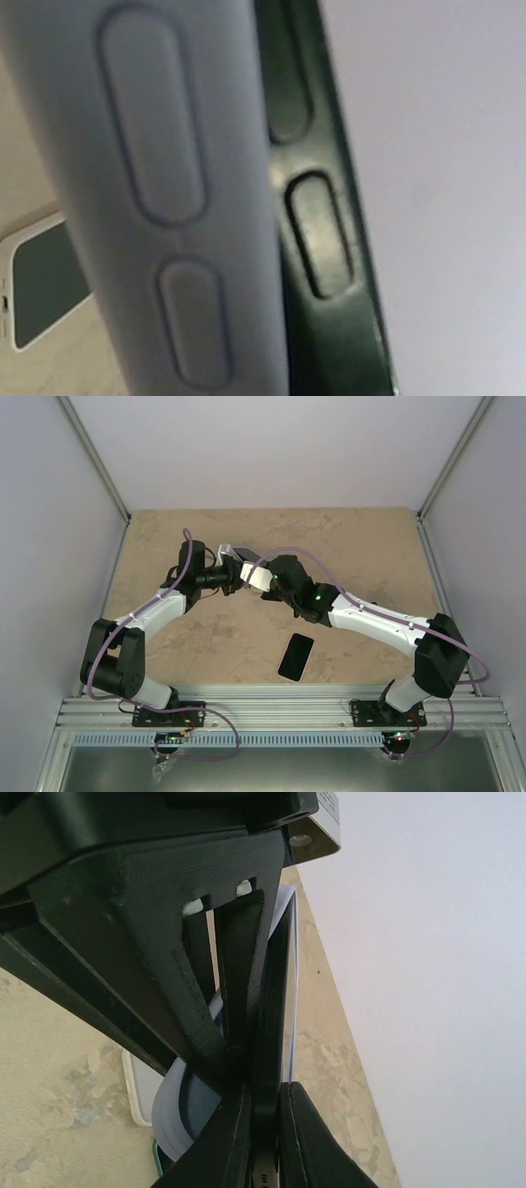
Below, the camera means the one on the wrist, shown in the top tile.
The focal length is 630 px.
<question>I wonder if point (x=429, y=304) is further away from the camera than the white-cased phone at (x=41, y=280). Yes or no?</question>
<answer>Yes</answer>
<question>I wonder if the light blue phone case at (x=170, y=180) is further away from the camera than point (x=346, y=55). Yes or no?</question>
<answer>No</answer>
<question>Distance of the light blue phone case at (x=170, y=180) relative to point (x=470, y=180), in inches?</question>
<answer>Roughly 28.4 inches</answer>
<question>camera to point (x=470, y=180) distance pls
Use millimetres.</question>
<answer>Roughly 727 millimetres</answer>
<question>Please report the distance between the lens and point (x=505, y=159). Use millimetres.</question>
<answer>Roughly 720 millimetres</answer>
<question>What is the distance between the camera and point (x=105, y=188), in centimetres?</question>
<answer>Roughly 4.5 centimetres</answer>
